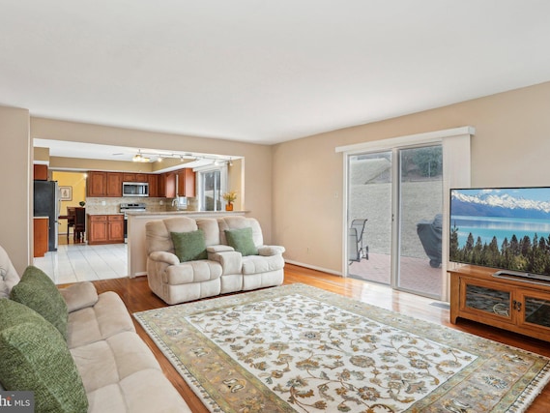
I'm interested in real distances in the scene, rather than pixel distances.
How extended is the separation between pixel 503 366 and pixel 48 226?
29.9ft

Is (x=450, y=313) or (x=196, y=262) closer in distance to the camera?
(x=450, y=313)

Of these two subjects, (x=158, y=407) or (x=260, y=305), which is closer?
(x=158, y=407)

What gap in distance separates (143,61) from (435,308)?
13.5 ft

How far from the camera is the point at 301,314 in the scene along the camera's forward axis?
144 inches

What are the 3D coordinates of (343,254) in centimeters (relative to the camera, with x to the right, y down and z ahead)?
(115, 81, 553)

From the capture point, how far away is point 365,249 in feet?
17.4

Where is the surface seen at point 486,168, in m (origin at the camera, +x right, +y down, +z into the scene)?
(2.41, -0.43, 3.74)

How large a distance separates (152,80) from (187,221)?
218 centimetres

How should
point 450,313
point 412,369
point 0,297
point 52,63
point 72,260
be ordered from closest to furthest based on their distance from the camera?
point 0,297
point 412,369
point 52,63
point 450,313
point 72,260

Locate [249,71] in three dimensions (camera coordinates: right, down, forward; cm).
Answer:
(-24, -127, 309)

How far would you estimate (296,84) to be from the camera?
3.43 meters

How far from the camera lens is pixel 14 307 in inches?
58.7

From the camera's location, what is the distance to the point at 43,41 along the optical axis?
2535mm

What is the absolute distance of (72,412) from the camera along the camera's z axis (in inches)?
48.1

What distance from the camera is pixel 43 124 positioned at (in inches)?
190

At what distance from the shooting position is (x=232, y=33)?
2414 millimetres

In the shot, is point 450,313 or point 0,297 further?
point 450,313

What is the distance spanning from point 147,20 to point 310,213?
4.42 meters

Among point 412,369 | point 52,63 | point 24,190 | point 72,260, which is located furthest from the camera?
point 72,260

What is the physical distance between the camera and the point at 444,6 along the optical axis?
2050 millimetres

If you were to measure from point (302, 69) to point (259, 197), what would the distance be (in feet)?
13.4

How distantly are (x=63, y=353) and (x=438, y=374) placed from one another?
241cm
